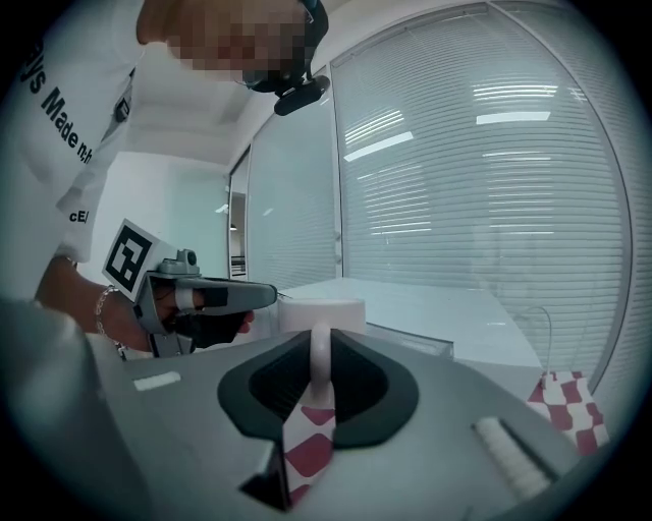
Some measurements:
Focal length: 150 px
- Has the surface at (x=341, y=233) got more than 100 cm of space between it and the camera? True or false?
- False.
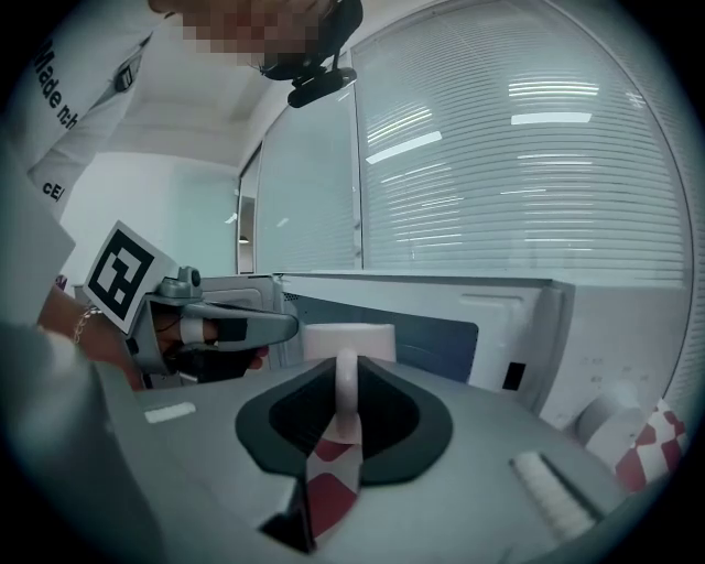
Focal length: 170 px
- Has the surface at (x=338, y=196) got more than 41 cm of space between it and the camera? True or false?
- True.
